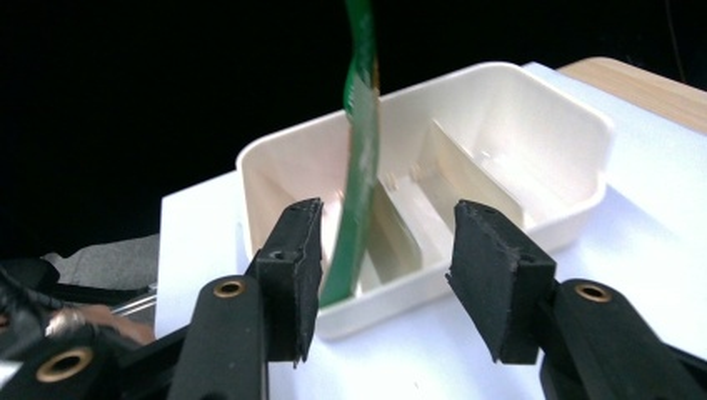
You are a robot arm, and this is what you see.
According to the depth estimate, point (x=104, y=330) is 18.3 centimeters from the camera.
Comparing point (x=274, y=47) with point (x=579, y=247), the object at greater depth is point (x=274, y=47).
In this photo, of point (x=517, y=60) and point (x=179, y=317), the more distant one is point (x=517, y=60).
